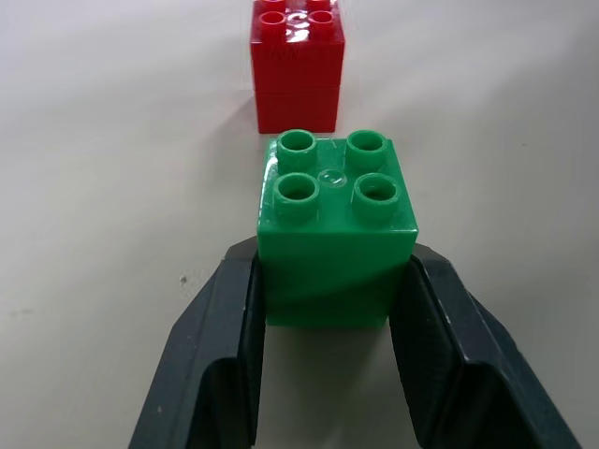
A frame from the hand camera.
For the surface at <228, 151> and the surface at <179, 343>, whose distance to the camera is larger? The surface at <228, 151>
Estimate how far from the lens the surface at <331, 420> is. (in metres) 0.085 metres
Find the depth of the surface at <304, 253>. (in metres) 0.079 metres
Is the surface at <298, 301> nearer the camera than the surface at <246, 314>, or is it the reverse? The surface at <246, 314>
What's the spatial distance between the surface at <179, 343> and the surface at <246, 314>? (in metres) 0.012 metres
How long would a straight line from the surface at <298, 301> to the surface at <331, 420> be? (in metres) 0.028 metres
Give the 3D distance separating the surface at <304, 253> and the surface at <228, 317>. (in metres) 0.022 metres
